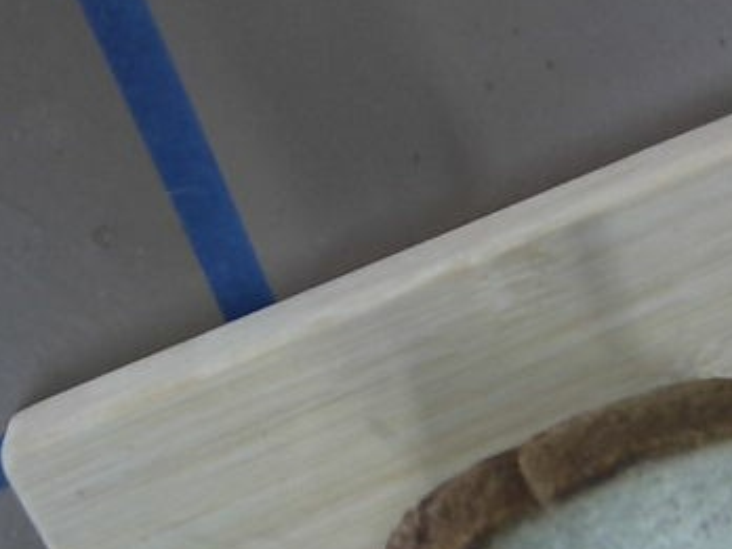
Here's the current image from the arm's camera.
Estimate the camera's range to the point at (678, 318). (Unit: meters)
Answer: 0.181 m.
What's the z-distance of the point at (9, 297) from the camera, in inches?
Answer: 6.7 in.
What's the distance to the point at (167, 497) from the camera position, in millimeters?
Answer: 172 mm.
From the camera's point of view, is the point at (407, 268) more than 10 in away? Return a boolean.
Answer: False
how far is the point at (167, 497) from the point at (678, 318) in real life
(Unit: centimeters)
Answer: 9.9 cm.
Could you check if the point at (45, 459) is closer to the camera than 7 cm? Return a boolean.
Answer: False
